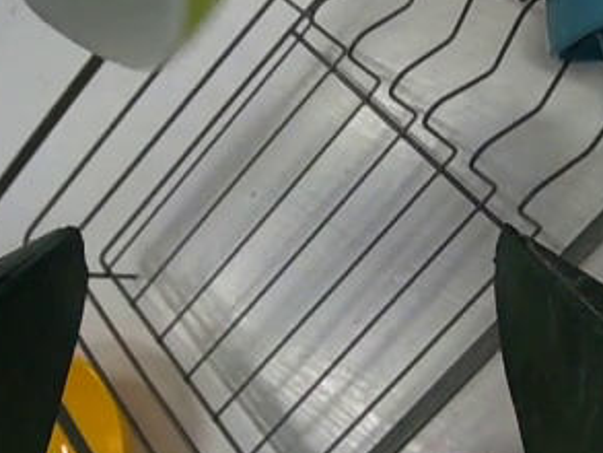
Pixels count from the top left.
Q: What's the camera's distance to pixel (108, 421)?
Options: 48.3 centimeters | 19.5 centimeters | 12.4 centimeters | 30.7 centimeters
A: 48.3 centimeters
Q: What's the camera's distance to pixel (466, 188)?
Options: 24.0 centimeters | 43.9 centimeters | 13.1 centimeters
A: 43.9 centimeters
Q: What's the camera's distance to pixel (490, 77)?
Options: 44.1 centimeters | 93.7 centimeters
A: 44.1 centimeters
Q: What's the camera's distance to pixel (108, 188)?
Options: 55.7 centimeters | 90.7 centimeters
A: 55.7 centimeters
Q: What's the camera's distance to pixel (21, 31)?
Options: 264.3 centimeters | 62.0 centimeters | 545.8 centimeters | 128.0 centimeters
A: 62.0 centimeters
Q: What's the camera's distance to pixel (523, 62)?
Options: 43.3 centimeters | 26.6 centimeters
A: 43.3 centimeters
